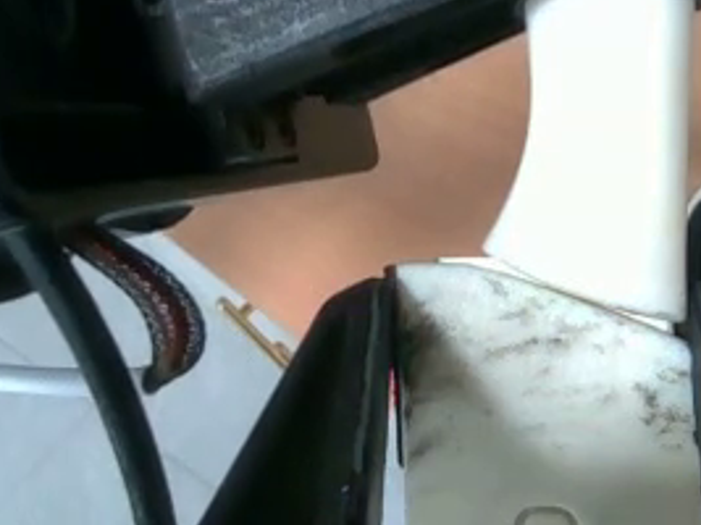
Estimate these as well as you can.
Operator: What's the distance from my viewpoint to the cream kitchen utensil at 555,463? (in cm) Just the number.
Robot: 11.6
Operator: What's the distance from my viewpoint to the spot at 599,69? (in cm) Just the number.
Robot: 11.2
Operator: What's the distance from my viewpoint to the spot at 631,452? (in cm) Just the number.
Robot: 11.3
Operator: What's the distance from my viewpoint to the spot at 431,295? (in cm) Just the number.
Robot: 12.1
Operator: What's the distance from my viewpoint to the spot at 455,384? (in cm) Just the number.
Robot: 12.0
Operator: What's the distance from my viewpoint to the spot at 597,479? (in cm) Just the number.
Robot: 11.4
